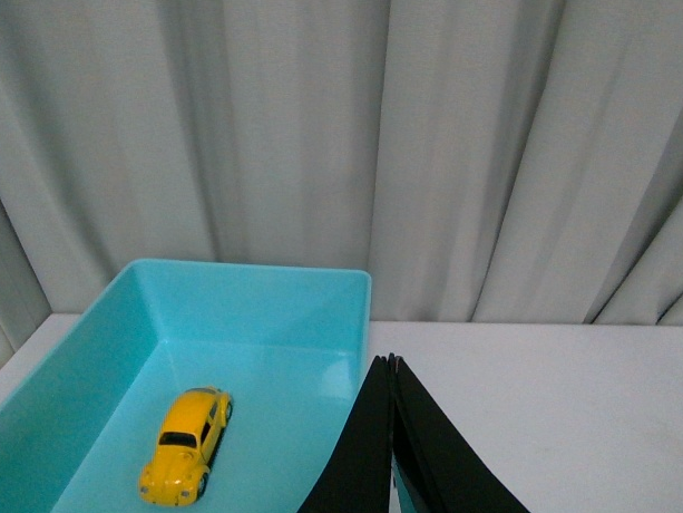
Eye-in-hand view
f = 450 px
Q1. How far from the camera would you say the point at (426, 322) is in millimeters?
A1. 527

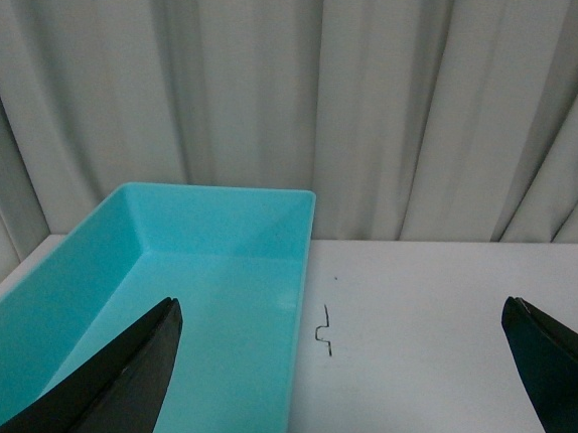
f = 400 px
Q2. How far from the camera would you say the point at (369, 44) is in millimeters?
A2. 407

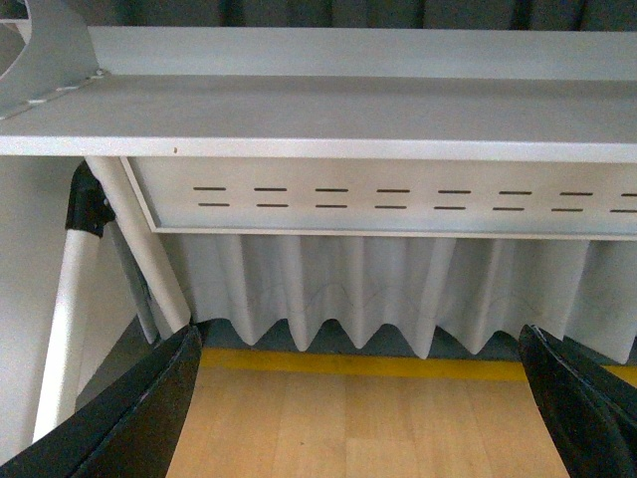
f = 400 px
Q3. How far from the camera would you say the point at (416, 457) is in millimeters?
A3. 646

